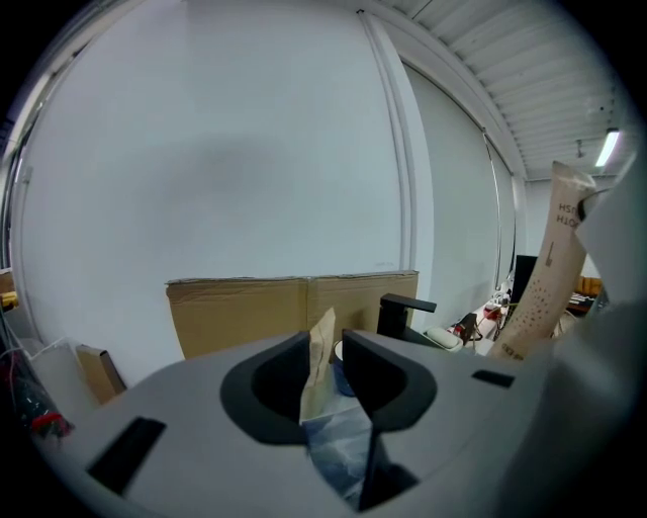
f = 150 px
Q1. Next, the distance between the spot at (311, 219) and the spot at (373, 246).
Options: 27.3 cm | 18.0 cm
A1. 18.0 cm

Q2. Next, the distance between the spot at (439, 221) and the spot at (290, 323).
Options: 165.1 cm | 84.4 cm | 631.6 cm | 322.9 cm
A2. 84.4 cm

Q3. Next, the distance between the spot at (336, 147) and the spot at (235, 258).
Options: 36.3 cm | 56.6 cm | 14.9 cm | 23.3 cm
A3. 36.3 cm

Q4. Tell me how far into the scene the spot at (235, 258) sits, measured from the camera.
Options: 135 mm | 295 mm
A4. 295 mm

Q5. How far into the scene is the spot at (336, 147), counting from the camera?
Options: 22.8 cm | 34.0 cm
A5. 34.0 cm

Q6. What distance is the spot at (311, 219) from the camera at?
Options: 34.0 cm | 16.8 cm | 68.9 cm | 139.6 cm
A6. 34.0 cm

